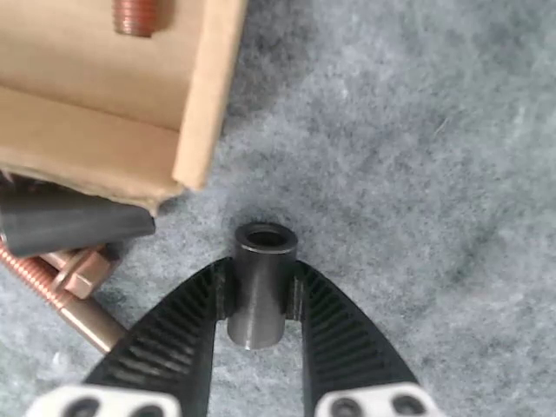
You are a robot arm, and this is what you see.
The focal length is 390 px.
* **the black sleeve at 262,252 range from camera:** 10 centimetres
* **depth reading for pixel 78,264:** 11 centimetres
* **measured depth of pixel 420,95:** 11 centimetres
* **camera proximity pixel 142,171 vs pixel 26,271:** pixel 142,171
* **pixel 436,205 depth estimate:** 12 centimetres
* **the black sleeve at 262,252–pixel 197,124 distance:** 5 centimetres
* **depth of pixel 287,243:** 11 centimetres
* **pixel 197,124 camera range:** 7 centimetres
